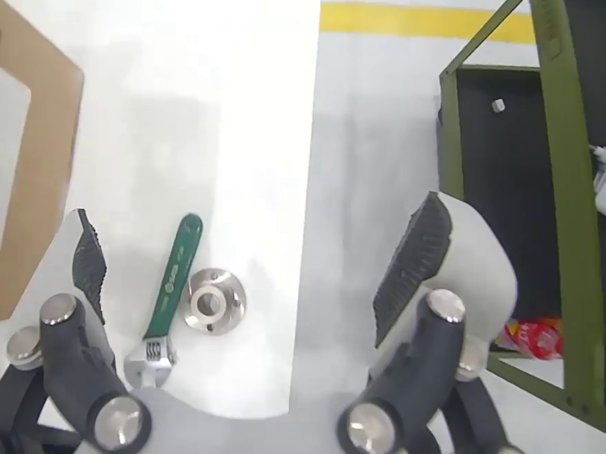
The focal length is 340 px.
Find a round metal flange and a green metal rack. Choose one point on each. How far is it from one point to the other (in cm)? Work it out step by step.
Round metal flange: pixel (216, 301), depth ≈ 28.8 cm
Green metal rack: pixel (570, 193), depth ≈ 43.1 cm
Gap across the image ≈ 47.3 cm
Depth gap = 43.1 - 28.8 = 14.3 cm
Total distance = √(gap across the image² + depth gap²) = √(47.3² + 14.3²) = 49.4 cm
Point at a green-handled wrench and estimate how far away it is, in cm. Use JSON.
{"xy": [172, 289], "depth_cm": 28.6}
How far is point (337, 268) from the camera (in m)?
0.881
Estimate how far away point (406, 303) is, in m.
0.084
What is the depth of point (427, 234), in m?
0.091
